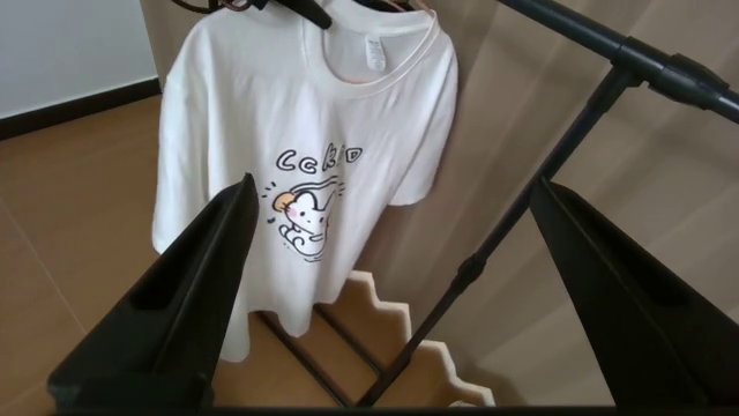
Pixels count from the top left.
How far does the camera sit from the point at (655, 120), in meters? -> 0.547
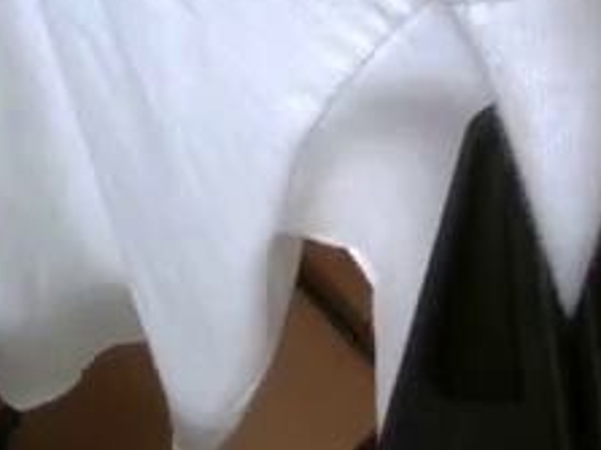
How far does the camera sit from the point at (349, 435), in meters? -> 1.188
